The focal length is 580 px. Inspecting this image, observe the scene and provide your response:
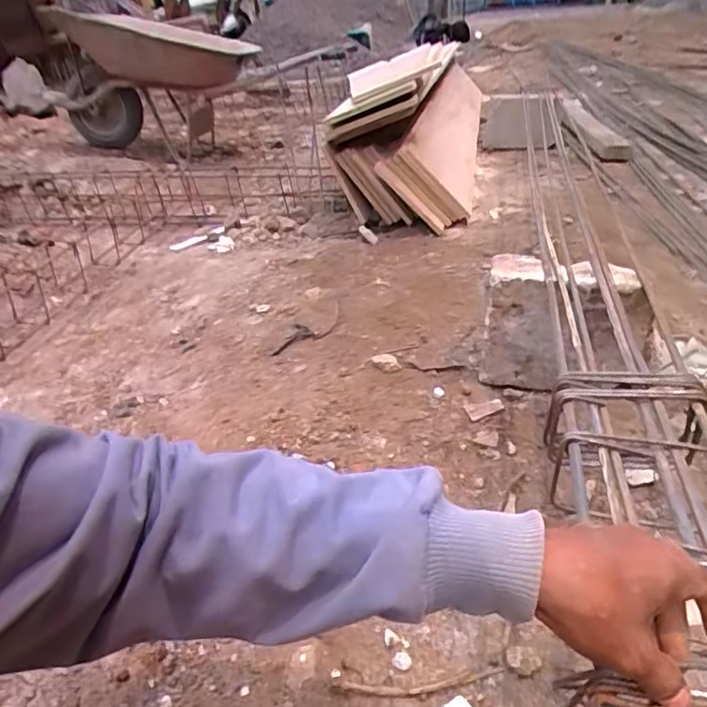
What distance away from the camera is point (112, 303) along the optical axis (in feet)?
5.215

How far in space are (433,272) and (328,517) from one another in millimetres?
1147

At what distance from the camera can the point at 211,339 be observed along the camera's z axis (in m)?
1.220

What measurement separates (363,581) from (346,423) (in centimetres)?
62.5

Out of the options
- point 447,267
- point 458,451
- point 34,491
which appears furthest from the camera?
point 447,267

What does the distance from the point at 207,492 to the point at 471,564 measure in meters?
0.154

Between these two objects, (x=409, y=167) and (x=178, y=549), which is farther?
(x=409, y=167)

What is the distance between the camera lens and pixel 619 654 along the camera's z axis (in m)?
0.301

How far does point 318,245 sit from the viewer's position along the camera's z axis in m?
1.701

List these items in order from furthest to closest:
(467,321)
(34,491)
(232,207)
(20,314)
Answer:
(232,207) > (20,314) > (467,321) > (34,491)

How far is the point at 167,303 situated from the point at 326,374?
23.98 inches

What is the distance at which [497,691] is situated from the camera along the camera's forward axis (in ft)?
1.836

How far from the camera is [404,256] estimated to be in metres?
1.523

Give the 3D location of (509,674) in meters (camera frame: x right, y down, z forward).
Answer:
(0.155, 0.317, 0.571)

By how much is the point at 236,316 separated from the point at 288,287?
20.8 cm

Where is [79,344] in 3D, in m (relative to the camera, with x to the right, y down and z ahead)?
(-0.600, -0.019, 1.263)

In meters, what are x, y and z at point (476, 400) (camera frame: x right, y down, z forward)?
(0.203, 0.078, 0.950)

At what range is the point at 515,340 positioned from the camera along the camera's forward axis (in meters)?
0.931

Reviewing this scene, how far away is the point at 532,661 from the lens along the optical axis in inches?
22.48

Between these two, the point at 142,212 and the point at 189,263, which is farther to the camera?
the point at 142,212

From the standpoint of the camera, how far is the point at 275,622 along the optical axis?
0.359 metres

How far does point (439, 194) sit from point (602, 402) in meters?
1.165

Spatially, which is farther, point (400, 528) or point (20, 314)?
point (20, 314)
